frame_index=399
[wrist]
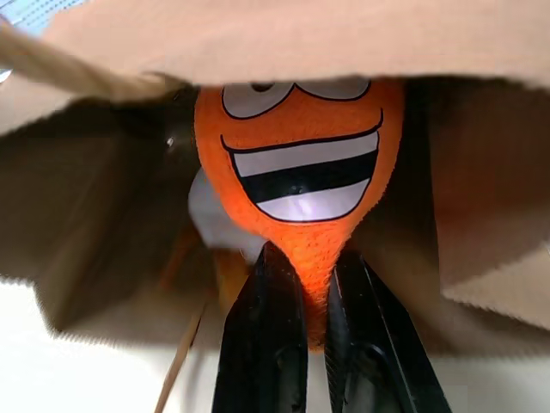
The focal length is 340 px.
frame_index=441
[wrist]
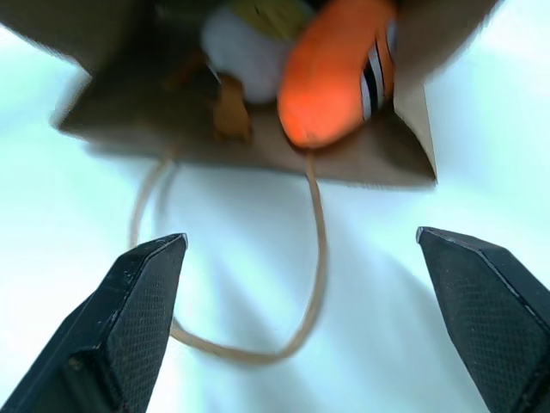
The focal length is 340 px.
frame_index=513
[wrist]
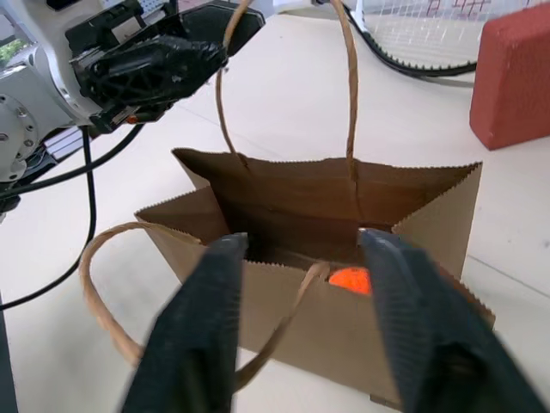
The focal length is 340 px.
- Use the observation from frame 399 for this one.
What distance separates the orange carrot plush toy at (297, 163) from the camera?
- The orange carrot plush toy at (297, 163) sits about 8.1 cm away.
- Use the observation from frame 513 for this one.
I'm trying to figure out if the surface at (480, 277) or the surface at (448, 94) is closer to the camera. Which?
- Pretty sure it's the surface at (480, 277).
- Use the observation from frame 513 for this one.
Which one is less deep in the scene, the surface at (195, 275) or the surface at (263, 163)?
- Looks like the surface at (195, 275).
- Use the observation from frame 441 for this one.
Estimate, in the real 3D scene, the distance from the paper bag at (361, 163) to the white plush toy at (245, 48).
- It's about 8.4 cm.
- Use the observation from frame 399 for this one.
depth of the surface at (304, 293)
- 8.1 cm or so.
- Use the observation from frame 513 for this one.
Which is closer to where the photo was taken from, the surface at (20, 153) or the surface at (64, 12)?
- The surface at (64, 12) is closer to the camera.
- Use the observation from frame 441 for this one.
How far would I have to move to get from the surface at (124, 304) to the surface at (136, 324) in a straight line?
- About 0.6 cm.
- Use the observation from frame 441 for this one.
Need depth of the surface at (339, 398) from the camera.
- It's about 12.4 cm away.
